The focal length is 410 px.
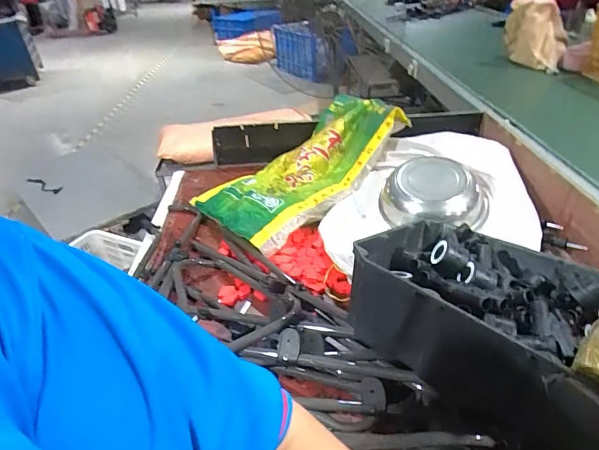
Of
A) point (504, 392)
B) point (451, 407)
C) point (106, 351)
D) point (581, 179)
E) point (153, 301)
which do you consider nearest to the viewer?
point (106, 351)

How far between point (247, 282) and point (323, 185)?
53.0 cm

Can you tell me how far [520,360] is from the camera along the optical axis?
538mm

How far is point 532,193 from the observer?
4.159 feet

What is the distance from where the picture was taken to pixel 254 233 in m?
1.260

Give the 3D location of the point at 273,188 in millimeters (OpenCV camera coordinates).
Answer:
(-93, -127, 1432)

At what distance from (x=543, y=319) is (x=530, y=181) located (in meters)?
0.752

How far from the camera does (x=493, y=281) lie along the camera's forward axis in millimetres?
822

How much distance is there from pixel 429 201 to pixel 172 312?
1.000m

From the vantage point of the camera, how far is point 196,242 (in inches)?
53.91

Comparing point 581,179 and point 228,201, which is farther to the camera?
point 228,201

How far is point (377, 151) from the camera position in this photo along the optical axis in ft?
4.906

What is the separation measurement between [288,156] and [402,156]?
0.425m

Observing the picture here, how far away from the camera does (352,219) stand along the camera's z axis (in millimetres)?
1319

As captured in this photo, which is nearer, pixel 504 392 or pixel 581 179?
pixel 504 392

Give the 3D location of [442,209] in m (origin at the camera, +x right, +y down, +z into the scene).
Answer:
(0.390, -0.042, 1.124)

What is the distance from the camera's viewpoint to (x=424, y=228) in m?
1.089

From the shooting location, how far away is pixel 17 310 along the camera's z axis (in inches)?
7.24

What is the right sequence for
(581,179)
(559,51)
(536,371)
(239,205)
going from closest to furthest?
(536,371)
(581,179)
(239,205)
(559,51)

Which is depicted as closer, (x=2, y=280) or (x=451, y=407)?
(x=2, y=280)

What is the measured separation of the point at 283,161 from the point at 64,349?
4.575 feet

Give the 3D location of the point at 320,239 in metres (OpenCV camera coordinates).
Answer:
(0.068, 0.044, 1.322)

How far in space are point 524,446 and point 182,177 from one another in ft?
5.046
